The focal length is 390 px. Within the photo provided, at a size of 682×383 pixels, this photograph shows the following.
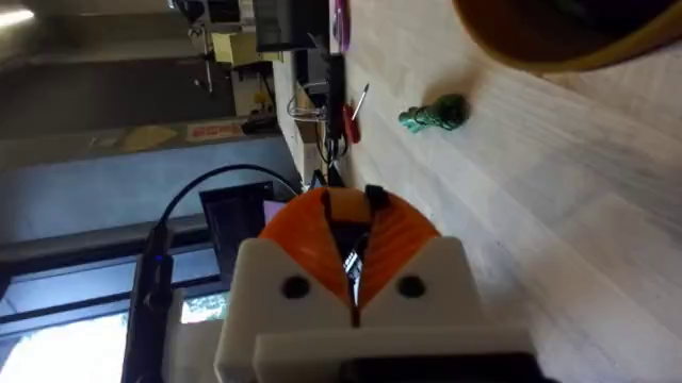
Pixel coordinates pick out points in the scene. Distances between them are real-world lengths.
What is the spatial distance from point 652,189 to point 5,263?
4.249m

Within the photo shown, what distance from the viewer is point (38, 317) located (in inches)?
118.87

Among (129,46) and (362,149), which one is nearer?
(362,149)

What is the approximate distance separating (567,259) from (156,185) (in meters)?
3.569

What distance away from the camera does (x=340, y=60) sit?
2.301 feet

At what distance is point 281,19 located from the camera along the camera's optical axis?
2012mm

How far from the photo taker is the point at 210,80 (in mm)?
5269

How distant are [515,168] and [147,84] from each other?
5.523m

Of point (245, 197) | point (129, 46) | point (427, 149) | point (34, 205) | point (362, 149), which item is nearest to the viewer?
point (427, 149)

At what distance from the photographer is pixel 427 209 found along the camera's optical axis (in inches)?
18.07

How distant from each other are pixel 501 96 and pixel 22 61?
21.485ft

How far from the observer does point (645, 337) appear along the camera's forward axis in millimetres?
221

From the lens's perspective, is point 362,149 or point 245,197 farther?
point 245,197

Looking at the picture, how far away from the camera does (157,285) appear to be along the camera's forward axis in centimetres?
31.7

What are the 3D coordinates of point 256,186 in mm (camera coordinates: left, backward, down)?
(496, -2175, 4)

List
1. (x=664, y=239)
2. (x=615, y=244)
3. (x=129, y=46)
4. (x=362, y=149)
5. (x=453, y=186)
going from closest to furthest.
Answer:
(x=664, y=239) → (x=615, y=244) → (x=453, y=186) → (x=362, y=149) → (x=129, y=46)

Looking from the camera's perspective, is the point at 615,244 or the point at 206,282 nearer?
the point at 615,244

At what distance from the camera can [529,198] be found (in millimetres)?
296

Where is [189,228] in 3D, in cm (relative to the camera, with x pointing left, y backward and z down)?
(136.7, -341.6, 37.2)

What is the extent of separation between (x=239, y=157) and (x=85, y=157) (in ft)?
3.920

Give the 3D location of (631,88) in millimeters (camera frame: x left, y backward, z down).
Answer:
(-159, -216, -54)

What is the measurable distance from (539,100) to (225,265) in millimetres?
2402

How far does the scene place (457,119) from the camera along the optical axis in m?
0.364
